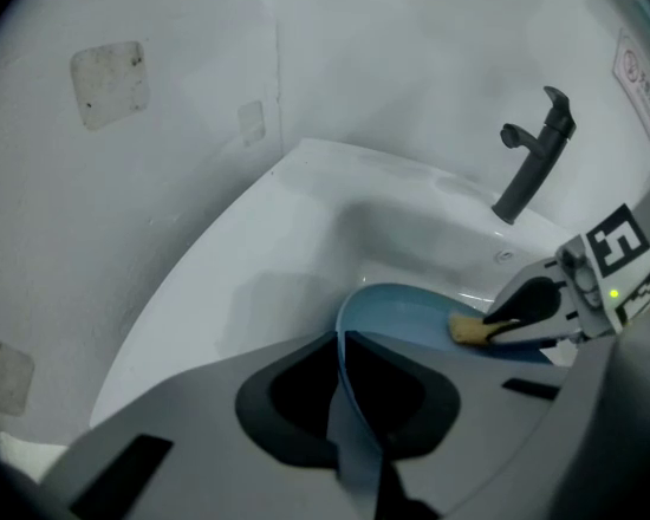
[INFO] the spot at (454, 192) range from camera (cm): 22.1
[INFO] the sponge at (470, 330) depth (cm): 16.4
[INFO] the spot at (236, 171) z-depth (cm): 21.5
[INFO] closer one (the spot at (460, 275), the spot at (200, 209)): spot at (200, 209)
